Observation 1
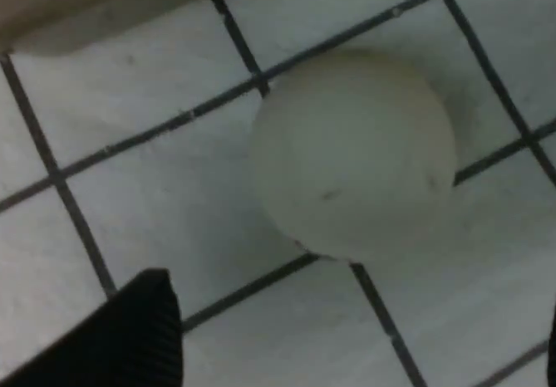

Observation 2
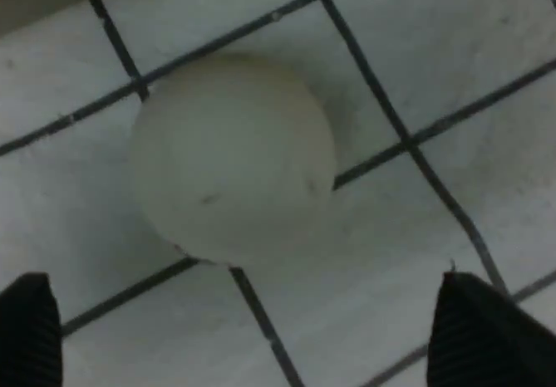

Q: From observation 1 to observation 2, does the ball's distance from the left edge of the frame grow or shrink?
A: shrink
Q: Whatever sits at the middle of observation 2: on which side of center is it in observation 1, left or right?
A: right
